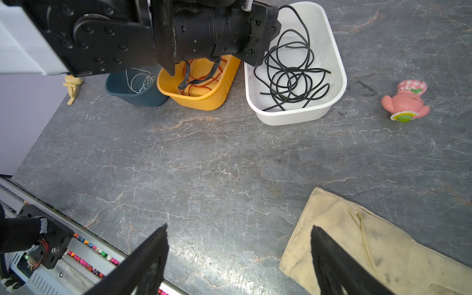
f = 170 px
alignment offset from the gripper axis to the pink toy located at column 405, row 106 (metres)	0.26 right / 0.02 up
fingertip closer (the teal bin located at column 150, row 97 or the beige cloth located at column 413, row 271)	beige cloth
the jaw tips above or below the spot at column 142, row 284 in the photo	above
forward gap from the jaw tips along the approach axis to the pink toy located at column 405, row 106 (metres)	0.19
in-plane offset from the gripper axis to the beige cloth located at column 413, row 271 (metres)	0.22 right / 0.14 down
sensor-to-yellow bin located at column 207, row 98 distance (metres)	0.33
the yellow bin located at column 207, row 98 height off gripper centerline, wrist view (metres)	0.01 up
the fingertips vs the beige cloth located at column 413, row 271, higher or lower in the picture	higher
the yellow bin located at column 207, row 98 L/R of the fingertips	left
